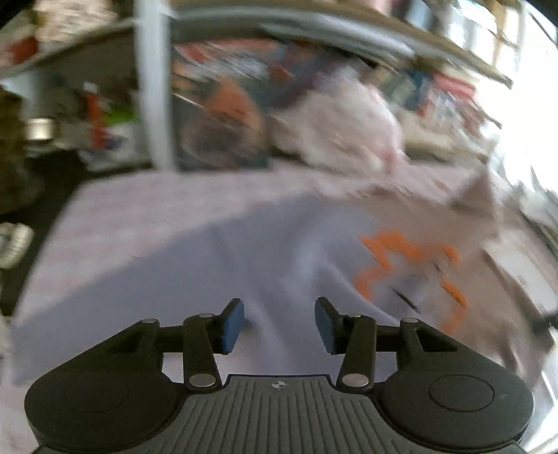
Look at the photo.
Along the camera's viewing axis, the surface at [459, 71] is 0.39 metres out.
Judging by eye, the surface at [257, 280] is 0.26 metres from the camera.
The camera sees the surface at [110, 254] at a depth of 0.29 metres.
The direct distance between the surface at [110, 254] and the surface at [353, 183] works out to 0.36 metres.
Between the surface at [266, 124] and the surface at [105, 349], the object deeper in the scene is the surface at [266, 124].
Measured in 3D, the distance from the surface at [266, 124] to the surface at [105, 349] is 0.41 metres.
The distance from the camera to the surface at [353, 99] comes out to 0.36 metres.
The surface at [353, 183] is at a depth of 0.39 metres.
